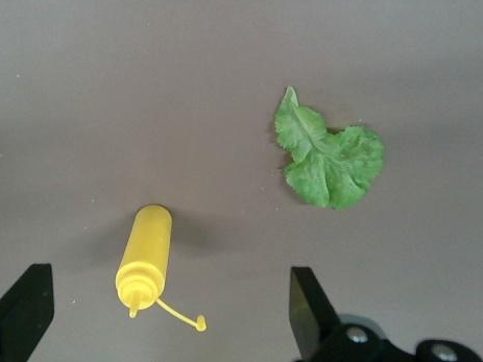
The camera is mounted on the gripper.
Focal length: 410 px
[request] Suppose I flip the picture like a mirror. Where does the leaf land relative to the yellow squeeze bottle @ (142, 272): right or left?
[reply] left
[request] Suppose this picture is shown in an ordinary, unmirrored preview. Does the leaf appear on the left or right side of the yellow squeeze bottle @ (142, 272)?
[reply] right
